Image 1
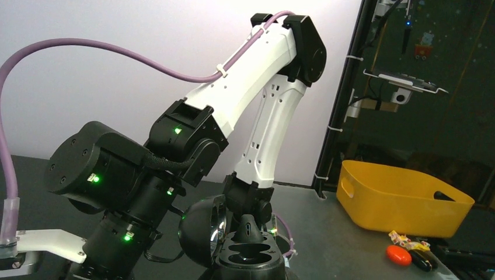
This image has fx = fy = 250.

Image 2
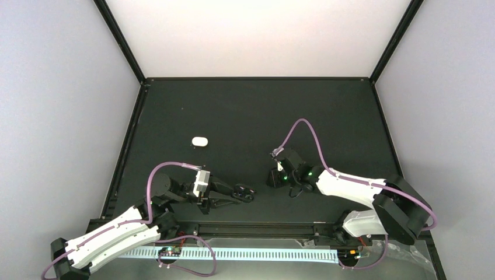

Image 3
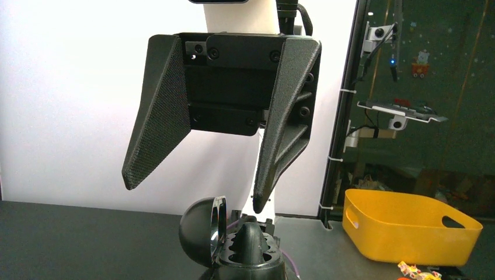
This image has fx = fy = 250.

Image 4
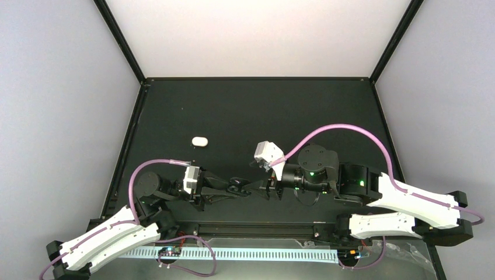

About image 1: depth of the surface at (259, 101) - 28.2 inches
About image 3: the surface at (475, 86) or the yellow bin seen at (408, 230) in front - the yellow bin seen at (408, 230)
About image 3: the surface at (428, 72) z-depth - 93.1 inches
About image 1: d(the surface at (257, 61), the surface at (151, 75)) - 17.3 inches
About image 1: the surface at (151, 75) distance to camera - 26.4 inches
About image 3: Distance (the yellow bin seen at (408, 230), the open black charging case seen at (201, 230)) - 25.9 inches
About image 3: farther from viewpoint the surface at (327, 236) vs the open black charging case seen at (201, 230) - the surface at (327, 236)
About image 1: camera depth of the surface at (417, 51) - 90.5 inches
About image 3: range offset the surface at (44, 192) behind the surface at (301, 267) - 6.5 inches
